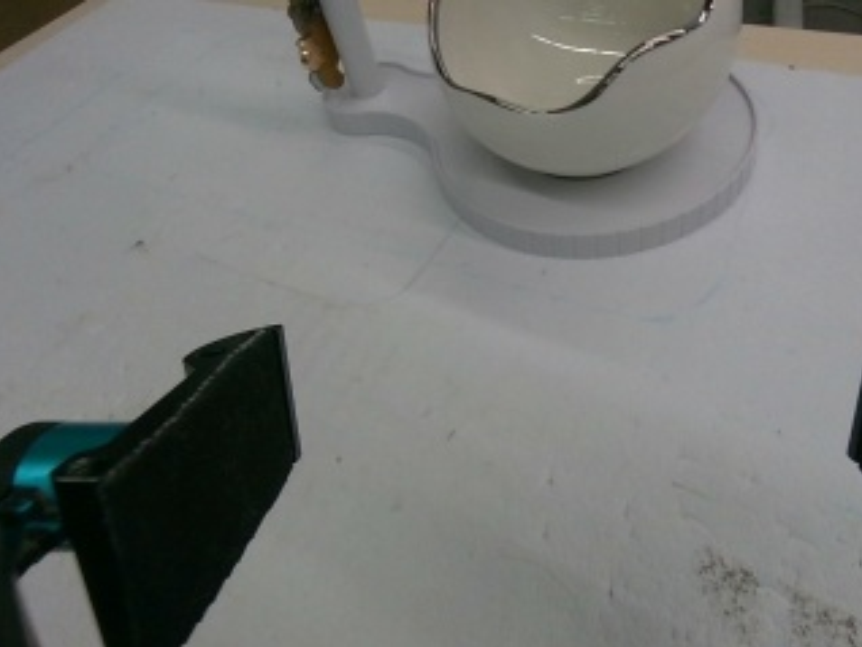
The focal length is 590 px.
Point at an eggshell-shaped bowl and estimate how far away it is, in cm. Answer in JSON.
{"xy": [543, 58], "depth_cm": 30.1}
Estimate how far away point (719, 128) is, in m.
0.293
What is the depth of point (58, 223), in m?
0.346
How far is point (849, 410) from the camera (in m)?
0.212
